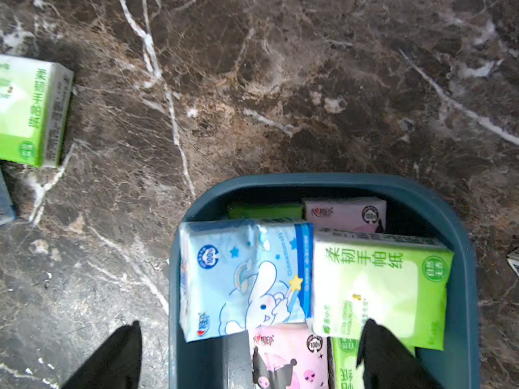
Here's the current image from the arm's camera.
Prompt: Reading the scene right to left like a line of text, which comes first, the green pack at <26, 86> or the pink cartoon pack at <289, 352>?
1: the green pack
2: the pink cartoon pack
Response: 2

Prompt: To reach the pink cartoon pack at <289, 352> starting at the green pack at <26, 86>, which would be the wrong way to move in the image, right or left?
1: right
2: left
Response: 2

